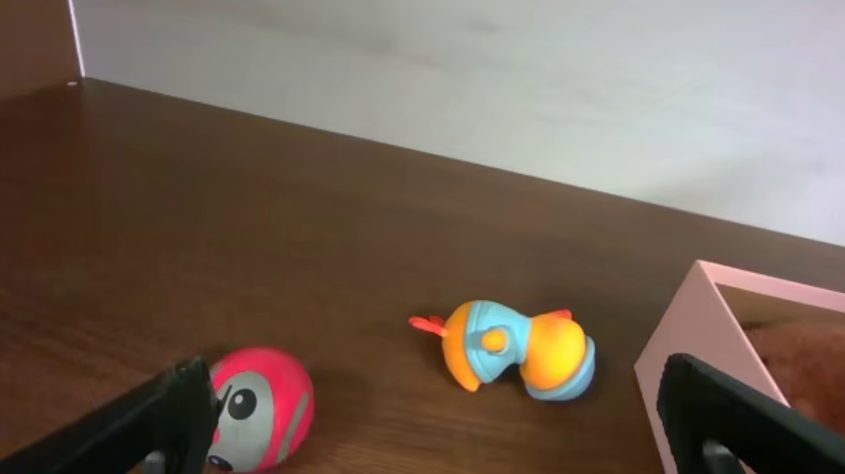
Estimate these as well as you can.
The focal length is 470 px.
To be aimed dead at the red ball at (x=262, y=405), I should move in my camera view down.
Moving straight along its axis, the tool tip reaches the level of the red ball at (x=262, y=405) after 8 cm.
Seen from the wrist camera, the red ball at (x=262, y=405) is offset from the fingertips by 8 cm left.
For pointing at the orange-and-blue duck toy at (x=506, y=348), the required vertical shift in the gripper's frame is down.
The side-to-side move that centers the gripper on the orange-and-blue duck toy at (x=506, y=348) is 4 cm right.
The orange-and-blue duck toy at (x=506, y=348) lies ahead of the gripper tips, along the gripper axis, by 15 cm.
